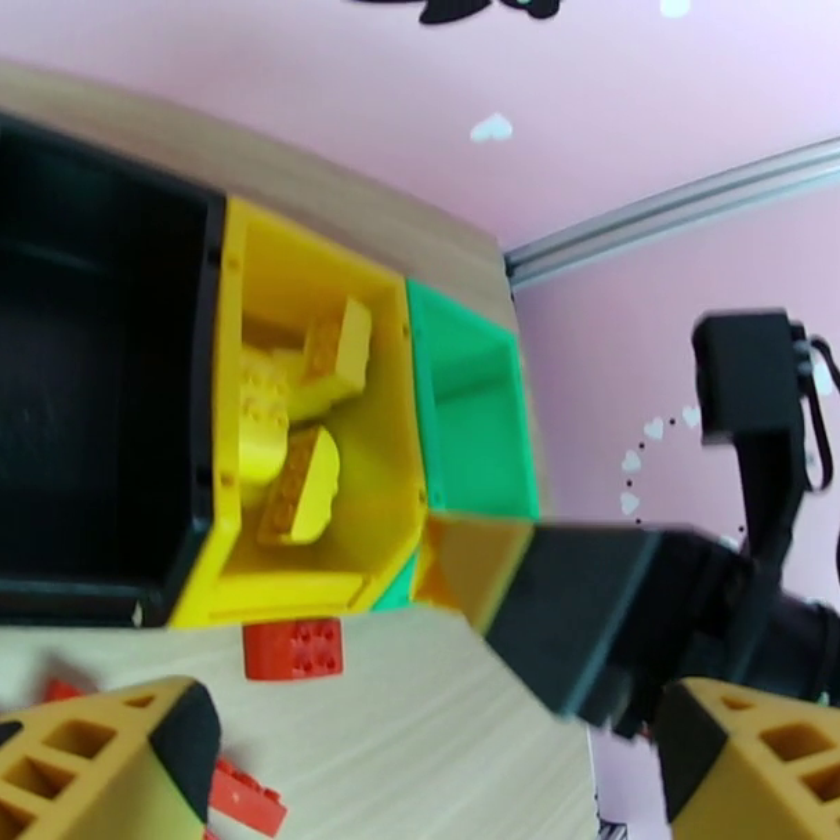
### In 3D, how far are the fingertips from the black bin at (55, 386)? Round it. Tell me briefly.
9 inches, roughly.

